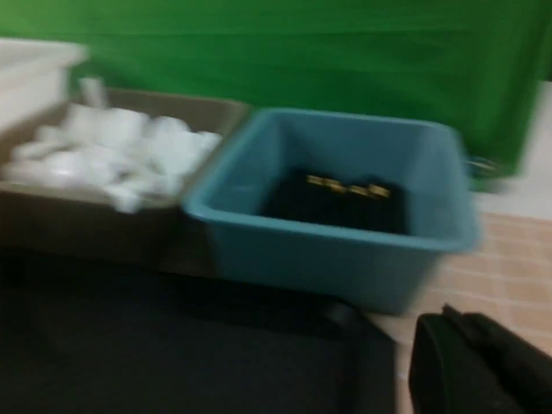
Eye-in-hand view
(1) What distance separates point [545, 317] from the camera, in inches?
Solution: 19 inches from the camera.
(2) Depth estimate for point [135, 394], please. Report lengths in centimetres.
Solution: The camera is 36 centimetres from point [135, 394].
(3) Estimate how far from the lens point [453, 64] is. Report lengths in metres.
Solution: Roughly 0.63 metres.
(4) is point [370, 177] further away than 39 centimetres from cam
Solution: yes
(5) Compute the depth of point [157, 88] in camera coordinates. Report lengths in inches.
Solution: I'd say 29 inches.
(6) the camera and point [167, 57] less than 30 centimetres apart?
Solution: no
